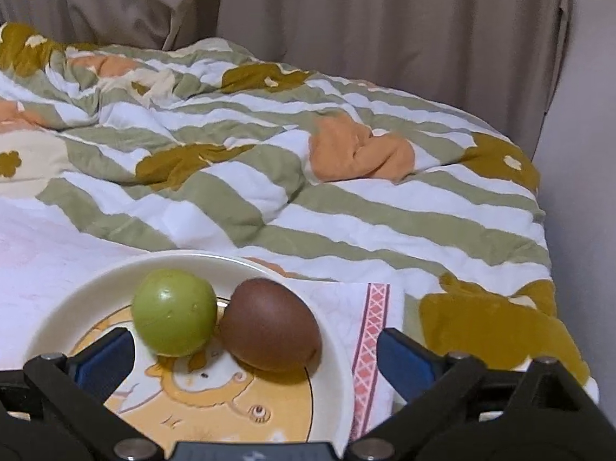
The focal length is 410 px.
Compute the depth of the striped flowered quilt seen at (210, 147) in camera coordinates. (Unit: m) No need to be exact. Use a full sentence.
From the lens, the striped flowered quilt is about 0.79 m away.
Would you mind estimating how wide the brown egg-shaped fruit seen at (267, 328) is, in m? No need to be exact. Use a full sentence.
In reality, the brown egg-shaped fruit seen at (267, 328) is 0.06 m wide.
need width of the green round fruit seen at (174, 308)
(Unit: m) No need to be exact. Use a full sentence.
For the green round fruit seen at (174, 308), the width is 0.05 m.
